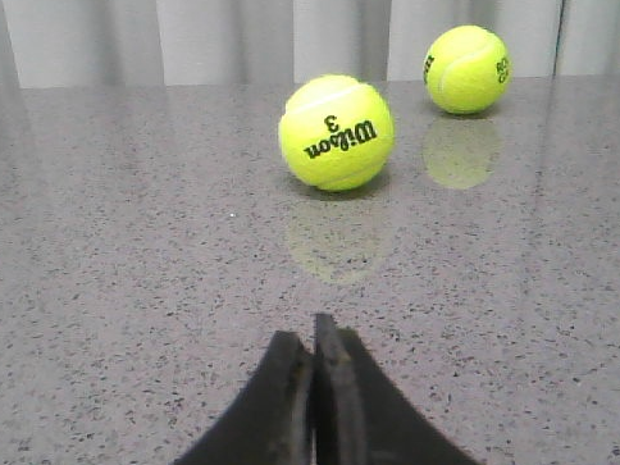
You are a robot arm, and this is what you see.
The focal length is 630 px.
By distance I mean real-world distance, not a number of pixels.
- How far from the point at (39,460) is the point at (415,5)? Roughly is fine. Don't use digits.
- Fifty-four centimetres.
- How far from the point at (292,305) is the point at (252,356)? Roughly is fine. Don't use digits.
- Four centimetres.
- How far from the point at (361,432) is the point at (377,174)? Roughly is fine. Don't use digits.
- Thirty-five centimetres.
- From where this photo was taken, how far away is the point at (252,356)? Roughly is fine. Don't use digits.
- Twenty-five centimetres.
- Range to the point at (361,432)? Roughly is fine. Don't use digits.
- Eight centimetres.
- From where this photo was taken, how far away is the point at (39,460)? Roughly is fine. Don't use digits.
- Twenty-one centimetres.
